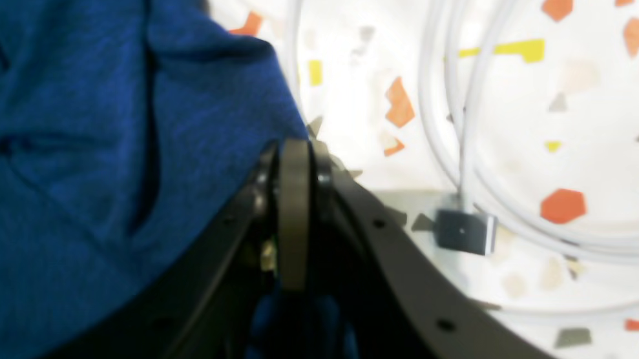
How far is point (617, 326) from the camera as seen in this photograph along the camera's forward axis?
121mm

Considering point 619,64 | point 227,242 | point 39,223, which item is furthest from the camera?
point 39,223

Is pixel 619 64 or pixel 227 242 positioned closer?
pixel 227 242

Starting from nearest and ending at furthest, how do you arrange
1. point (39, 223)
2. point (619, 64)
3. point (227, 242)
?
point (227, 242)
point (619, 64)
point (39, 223)

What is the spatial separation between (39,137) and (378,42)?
5.23 inches

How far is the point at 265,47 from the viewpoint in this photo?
12.3cm

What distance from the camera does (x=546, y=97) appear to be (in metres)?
0.12

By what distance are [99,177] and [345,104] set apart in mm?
95

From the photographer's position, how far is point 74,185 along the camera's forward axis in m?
0.13

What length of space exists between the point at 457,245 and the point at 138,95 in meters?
0.13

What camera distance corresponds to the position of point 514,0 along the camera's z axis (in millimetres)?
116

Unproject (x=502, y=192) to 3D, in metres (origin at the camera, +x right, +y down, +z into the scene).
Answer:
(0.060, 0.005, 0.121)

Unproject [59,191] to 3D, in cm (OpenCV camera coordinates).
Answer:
(-10.0, 0.5, 13.0)

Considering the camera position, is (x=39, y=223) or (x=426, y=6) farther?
(x=39, y=223)

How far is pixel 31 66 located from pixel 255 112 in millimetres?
94

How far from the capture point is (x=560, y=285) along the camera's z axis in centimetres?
12.2

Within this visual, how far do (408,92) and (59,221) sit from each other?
143 mm

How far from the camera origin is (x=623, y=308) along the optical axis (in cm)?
12.1

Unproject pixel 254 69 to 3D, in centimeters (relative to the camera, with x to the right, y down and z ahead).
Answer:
(-2.3, -3.8, 12.4)

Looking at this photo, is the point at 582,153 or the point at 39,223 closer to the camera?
the point at 582,153

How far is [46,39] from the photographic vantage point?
13.2cm

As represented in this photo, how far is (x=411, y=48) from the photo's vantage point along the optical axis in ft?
0.40

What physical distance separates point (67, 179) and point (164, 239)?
4.6cm
